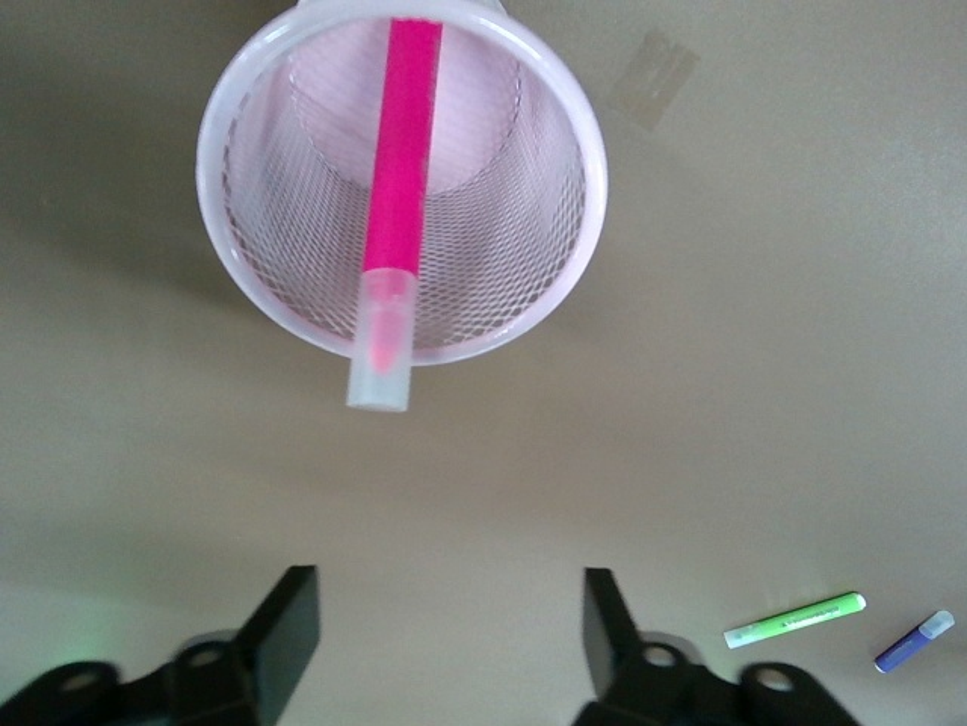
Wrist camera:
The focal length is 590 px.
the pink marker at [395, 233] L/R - Left
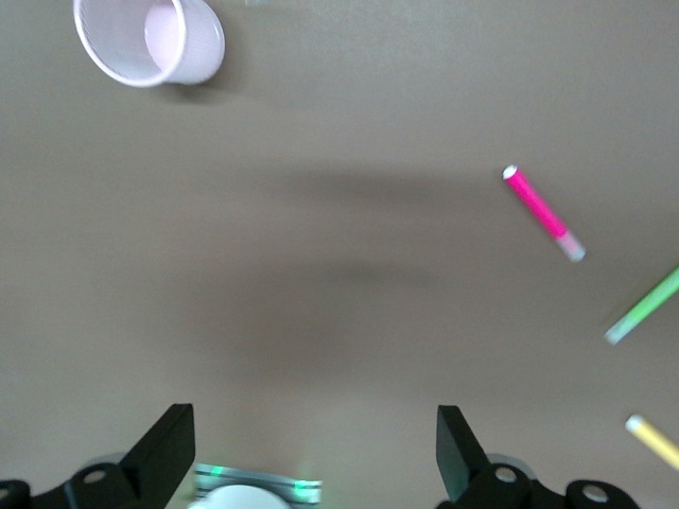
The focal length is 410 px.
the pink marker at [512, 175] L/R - Right
